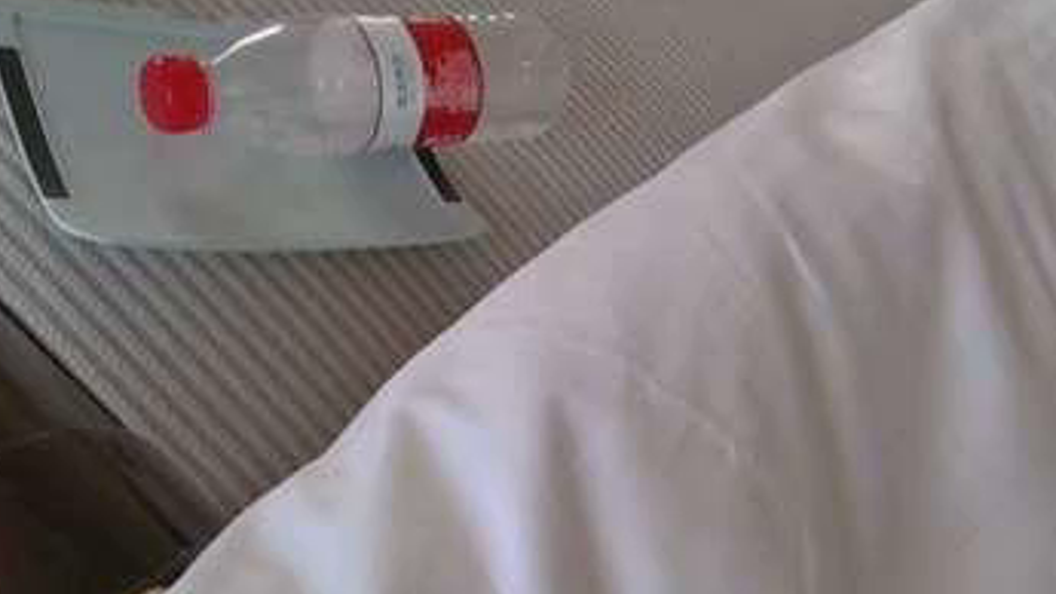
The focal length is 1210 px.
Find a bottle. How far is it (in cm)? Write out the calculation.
Location: (341, 87)
Edges: (139, 89), (567, 81)
Apparent span = √((567 - 139)² + (89 - 81)²) = 428 px
Real span ≈ 21.0 cm
Depth = focal length × real span / apparent span = 1210 × 21.0 / 428 = 59.4 cm
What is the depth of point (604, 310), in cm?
35.2
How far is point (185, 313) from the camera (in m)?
0.484
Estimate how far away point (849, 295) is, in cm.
41.0
